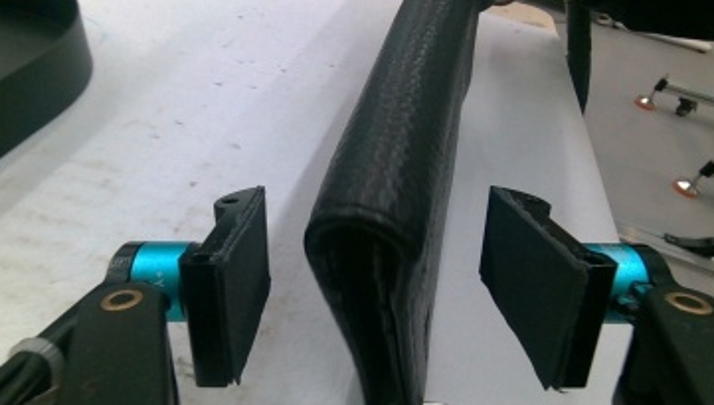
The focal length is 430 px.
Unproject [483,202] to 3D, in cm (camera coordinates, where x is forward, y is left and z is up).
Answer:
(21.4, -6.2, 0.0)

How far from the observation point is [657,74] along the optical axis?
2111 millimetres

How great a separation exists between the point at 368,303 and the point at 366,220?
1.7cm

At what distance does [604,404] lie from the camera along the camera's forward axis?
0.151 meters

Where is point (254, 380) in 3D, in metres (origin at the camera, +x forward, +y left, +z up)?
(0.133, 0.033, -0.057)

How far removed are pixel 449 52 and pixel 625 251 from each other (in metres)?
0.067

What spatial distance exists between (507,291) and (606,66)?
7.836ft

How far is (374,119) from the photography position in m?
0.087

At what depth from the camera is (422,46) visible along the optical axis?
4.50 inches

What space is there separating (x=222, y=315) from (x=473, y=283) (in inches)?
5.00

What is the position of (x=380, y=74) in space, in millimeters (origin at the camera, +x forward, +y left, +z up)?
(105, -6, 31)

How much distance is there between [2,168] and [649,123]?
2075mm

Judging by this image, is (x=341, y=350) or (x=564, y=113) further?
(x=564, y=113)

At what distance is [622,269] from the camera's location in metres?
0.081

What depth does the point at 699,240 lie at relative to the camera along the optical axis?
1.245 meters

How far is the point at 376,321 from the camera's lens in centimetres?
7.8

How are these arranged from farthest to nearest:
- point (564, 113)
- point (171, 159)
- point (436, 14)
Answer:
point (564, 113) → point (171, 159) → point (436, 14)

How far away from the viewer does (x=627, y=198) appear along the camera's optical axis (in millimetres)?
1388

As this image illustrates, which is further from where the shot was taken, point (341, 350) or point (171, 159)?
point (171, 159)

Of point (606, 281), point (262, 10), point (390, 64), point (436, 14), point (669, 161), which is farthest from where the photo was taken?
point (669, 161)

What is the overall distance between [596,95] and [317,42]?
1894 millimetres

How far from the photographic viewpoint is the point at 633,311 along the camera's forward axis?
0.077m

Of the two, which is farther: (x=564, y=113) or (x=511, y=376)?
(x=564, y=113)
